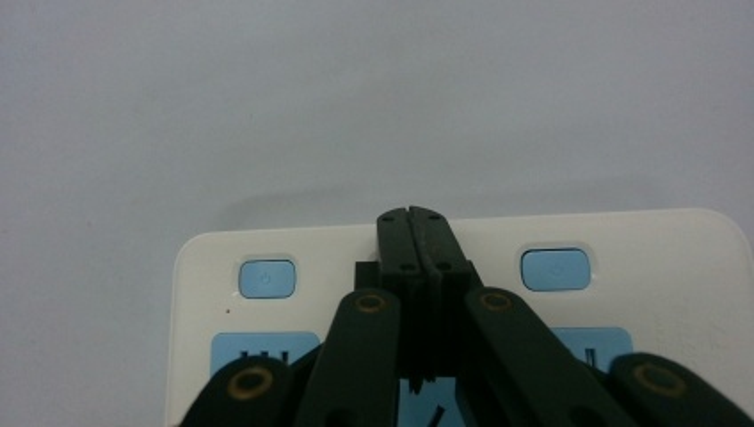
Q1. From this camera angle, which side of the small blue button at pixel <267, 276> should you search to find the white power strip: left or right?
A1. right

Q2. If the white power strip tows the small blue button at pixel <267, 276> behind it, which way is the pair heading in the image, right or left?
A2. right

